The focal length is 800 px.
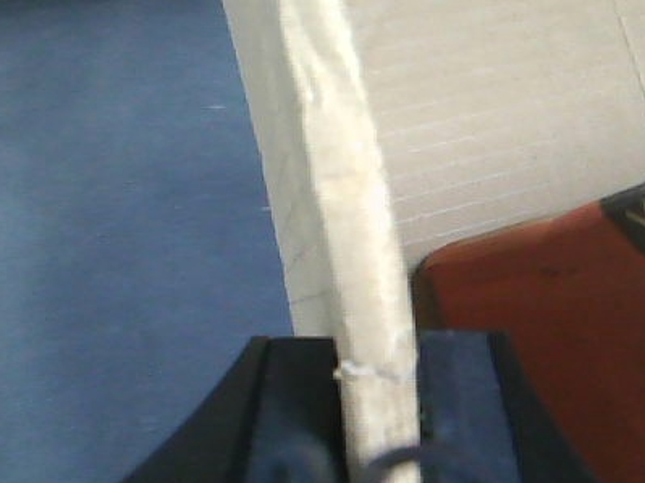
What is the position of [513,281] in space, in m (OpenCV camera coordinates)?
(0.056, 0.012, 0.236)

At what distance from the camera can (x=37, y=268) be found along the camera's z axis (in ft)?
2.020

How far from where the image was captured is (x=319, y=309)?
11.4 centimetres

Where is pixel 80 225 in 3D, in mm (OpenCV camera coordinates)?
(-192, -14, 644)

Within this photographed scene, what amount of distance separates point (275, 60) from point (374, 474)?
0.055 meters

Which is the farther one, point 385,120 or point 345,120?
point 385,120

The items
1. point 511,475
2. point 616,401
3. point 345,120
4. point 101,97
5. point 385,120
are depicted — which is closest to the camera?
point 511,475

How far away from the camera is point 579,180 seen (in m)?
0.293

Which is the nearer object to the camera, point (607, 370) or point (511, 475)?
point (511, 475)

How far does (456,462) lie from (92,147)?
0.641 m

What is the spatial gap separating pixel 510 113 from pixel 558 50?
34 millimetres

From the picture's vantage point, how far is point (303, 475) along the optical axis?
86 millimetres

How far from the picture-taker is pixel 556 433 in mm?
87

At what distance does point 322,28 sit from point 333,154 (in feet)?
0.054

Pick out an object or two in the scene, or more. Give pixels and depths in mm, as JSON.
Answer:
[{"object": "red-brown flat pack", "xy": [576, 406], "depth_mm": 223}]

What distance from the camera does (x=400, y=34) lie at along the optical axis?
29.1cm

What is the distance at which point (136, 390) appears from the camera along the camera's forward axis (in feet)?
1.905

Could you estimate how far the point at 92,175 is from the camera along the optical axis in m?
0.663
